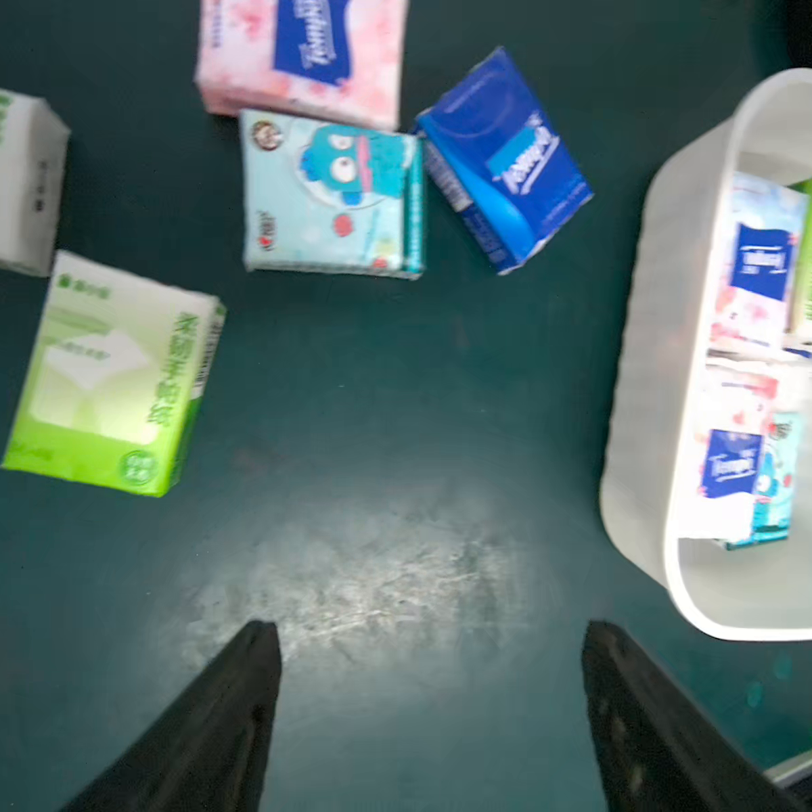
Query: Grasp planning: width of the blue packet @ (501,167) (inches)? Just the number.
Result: 2.2
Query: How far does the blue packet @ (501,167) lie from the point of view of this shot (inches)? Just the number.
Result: 7.8
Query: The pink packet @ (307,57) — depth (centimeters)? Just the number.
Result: 17.1
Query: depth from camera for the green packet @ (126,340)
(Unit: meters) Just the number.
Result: 0.161
